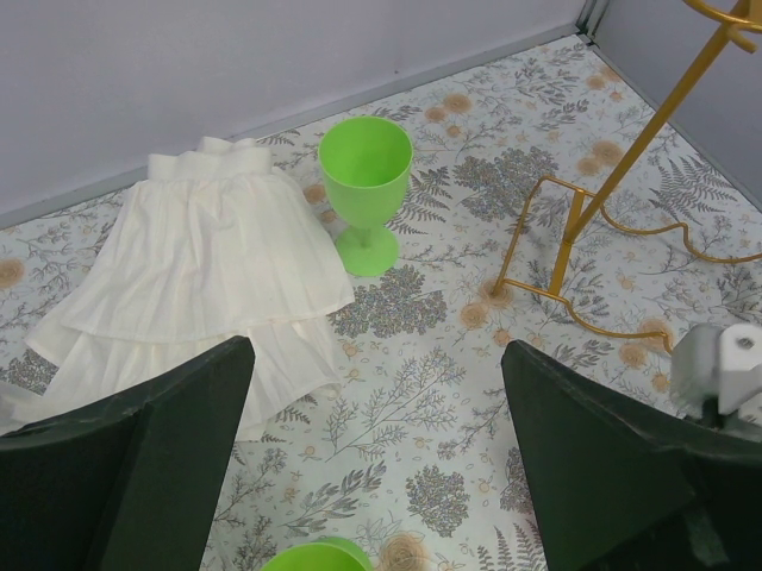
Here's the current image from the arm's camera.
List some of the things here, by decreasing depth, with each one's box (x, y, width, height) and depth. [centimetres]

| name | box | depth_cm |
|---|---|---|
| white ruffled skirt | [26, 138, 328, 302] | 48.0 |
| green plastic goblet | [318, 117, 95, 159] | 45.4 |

